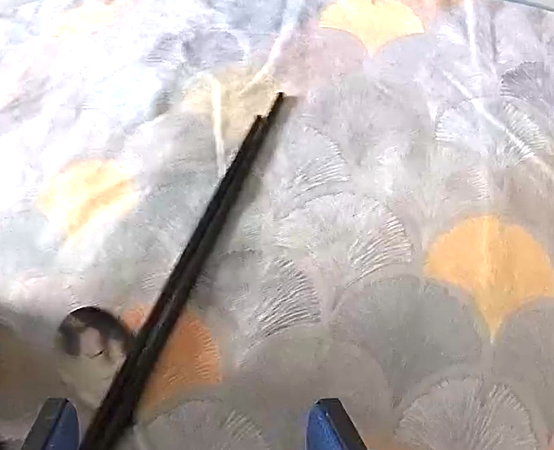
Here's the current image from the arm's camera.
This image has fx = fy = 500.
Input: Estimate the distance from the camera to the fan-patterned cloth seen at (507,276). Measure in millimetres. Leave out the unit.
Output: 195
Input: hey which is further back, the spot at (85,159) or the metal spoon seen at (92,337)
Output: spot at (85,159)
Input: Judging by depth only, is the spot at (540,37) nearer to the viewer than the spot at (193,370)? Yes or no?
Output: no
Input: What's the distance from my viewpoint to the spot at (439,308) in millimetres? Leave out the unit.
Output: 195
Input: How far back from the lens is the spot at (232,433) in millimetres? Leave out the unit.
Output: 185
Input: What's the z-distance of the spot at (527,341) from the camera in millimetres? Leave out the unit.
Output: 182
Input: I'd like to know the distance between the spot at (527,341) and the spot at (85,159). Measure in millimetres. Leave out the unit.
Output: 235
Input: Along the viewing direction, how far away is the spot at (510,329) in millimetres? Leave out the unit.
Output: 186
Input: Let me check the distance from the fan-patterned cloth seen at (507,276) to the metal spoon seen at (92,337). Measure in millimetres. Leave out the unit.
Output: 180
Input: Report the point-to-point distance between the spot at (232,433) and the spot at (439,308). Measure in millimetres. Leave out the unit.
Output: 97
